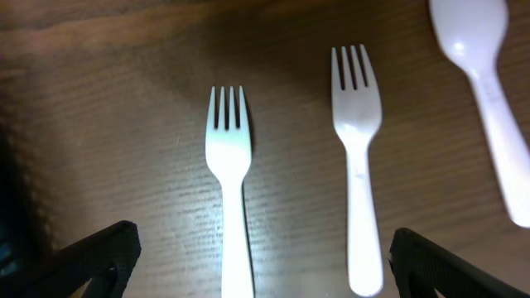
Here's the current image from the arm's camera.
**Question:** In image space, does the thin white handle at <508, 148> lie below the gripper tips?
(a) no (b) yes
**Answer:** (a)

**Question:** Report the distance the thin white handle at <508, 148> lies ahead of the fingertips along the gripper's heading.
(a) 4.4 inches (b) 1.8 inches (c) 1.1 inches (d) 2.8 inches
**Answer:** (d)

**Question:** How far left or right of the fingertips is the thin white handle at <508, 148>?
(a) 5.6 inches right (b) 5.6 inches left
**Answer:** (a)

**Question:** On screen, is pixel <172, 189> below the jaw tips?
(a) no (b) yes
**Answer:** (a)

